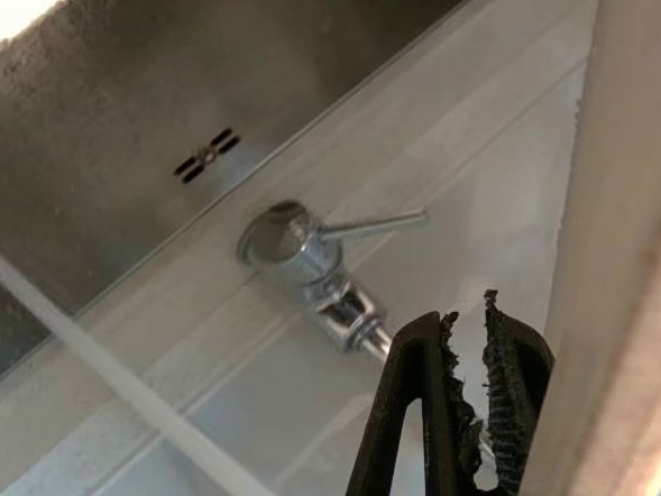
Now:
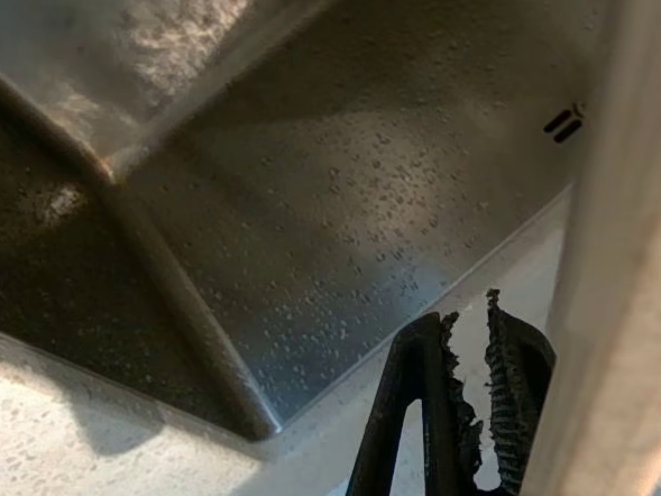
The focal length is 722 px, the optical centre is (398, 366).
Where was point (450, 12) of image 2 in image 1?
[99, 73]
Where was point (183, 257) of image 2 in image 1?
out of view
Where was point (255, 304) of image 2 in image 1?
out of view
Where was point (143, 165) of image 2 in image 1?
out of view
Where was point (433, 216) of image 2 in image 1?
[81, 243]
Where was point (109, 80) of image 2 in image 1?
out of view
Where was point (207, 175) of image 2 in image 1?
out of view
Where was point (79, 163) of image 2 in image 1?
out of view
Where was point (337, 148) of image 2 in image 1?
out of view
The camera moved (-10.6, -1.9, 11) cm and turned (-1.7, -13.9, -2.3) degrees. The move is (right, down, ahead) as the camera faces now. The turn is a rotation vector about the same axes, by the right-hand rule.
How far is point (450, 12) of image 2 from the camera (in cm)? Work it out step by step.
Match in image 1: (99, 73)
Lens distortion: small
Corrected for the turn = (99, 73) rotated by (1.7, 13.9, 2.3) degrees = (298, 60)
Disparity in x = 298 − 450 = -152 px
Pixels from centre = 298 − 398 = -100 px
Depth = (focal length × move right − pixels from centre × move ahead) ÷ disparity = (722 × (-10.6) − (-100) × 11) ÷ (-152) = (-7653.2 − (-1100)) ÷ (-152) = -6553.2 ÷ (-152) = 43.1 cm
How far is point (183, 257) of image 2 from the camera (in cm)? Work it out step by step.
Match in image 1: out of view, so can't triangulate
Estimated depth ≈ 42.5 cm
